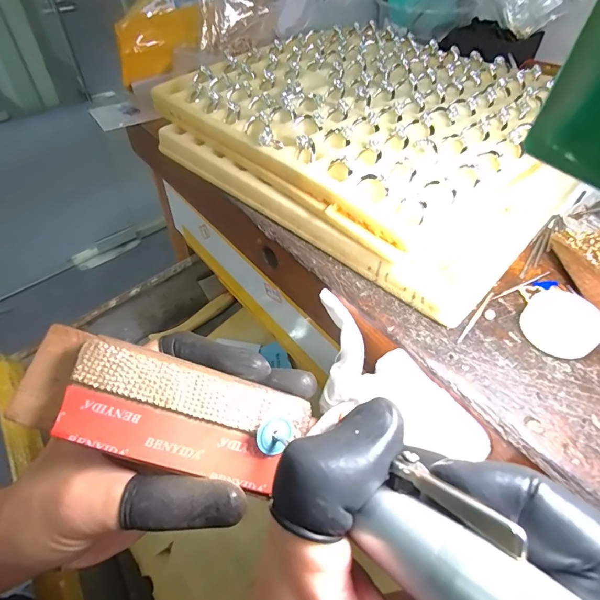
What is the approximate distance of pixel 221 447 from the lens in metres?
0.168

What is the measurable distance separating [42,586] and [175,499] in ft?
0.694

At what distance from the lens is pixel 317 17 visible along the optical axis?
0.429 metres

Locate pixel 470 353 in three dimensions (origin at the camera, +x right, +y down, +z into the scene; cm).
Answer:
(8.0, 2.5, 18.0)

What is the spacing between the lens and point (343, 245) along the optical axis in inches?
8.42

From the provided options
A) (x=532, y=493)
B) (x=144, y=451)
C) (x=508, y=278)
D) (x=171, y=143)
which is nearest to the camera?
(x=532, y=493)

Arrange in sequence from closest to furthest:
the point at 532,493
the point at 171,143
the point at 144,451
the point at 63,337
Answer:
1. the point at 532,493
2. the point at 144,451
3. the point at 63,337
4. the point at 171,143

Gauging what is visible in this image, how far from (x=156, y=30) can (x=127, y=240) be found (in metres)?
1.317

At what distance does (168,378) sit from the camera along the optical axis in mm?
173

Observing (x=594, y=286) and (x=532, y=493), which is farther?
(x=594, y=286)

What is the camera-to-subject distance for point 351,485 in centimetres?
10.1

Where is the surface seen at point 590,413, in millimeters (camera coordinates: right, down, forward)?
(120, 47, 160)

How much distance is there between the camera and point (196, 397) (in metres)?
0.173

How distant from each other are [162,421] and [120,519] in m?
0.039

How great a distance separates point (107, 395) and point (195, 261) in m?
0.316

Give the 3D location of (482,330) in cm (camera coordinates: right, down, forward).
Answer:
(9.0, 1.5, 18.9)

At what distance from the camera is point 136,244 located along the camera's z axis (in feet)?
5.087

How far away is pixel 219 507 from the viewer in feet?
0.509

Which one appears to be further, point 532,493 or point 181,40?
point 181,40

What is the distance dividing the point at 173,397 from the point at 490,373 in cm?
14.2

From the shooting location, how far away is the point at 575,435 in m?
0.153

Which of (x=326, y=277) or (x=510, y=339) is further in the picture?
(x=326, y=277)
